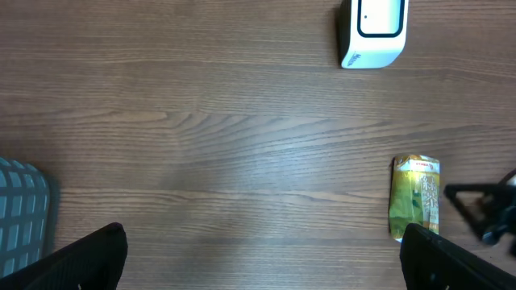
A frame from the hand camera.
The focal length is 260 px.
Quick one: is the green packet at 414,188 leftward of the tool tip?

no

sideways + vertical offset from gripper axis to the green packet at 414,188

It's 0.24 meters to the right and 0.16 meters down.

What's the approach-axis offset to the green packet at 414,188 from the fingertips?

Close to 0.26 meters.

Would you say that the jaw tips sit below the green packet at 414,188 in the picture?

Yes.

